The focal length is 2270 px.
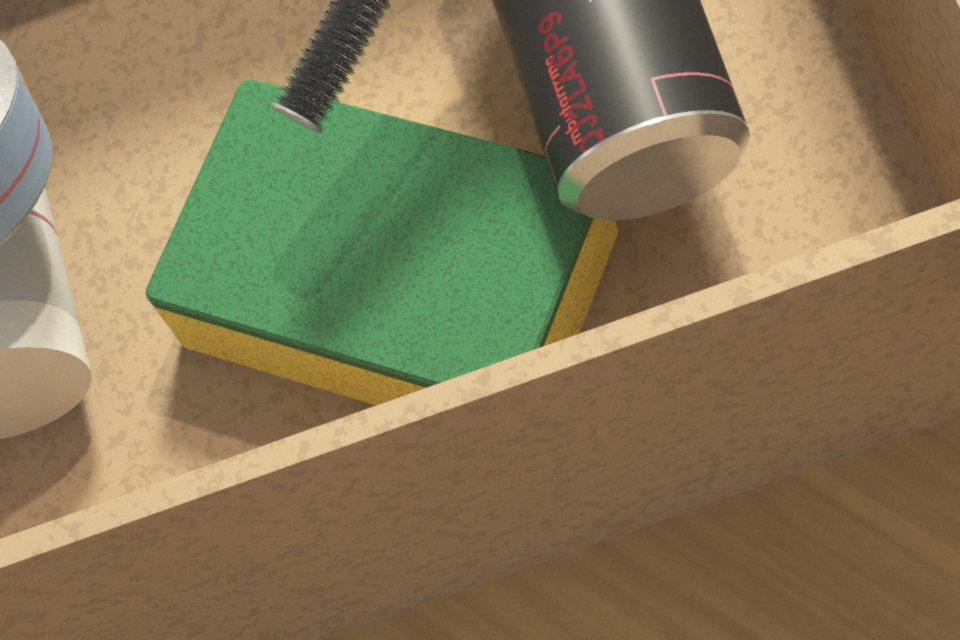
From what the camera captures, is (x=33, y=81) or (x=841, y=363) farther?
(x=33, y=81)

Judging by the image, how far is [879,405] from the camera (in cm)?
59.6

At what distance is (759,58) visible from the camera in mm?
673

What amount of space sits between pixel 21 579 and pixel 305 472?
0.072 m

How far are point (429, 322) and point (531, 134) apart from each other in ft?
0.284

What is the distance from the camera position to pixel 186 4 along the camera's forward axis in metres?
0.716

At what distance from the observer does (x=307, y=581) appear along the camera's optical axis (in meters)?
0.585

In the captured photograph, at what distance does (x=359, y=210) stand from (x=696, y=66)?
0.353ft

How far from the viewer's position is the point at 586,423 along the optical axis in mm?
549

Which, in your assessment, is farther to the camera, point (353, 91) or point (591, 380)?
point (353, 91)

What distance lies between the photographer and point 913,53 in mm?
610

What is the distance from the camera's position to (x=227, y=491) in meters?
0.521

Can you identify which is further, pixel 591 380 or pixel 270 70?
pixel 270 70

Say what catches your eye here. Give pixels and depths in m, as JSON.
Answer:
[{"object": "sponge", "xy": [372, 251], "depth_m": 0.628}]

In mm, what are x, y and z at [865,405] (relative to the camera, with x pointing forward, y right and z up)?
(593, 101, -22)

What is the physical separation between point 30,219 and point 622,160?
0.178 m

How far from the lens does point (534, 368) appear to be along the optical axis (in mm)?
518

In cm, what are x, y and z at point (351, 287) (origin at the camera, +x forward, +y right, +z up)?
(62.5, -3.5, 0.9)
